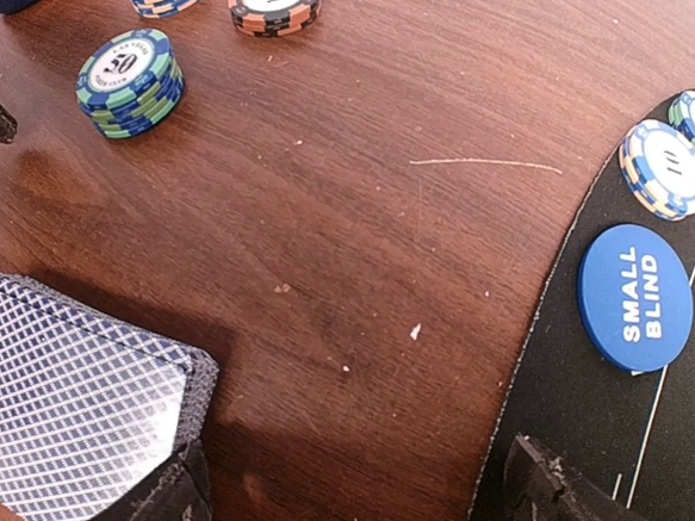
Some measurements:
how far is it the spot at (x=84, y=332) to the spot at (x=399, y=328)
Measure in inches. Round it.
approximately 3 in

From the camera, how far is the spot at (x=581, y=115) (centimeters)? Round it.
approximately 13 cm

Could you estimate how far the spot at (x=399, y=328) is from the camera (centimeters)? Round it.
approximately 11 cm

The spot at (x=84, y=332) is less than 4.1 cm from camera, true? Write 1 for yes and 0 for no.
0

